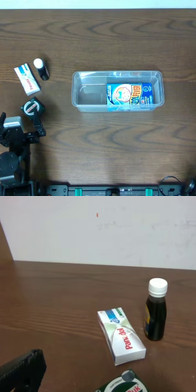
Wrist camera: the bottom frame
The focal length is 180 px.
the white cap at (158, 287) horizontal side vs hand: right
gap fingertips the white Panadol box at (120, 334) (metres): 0.202
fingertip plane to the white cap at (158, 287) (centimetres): 17.8
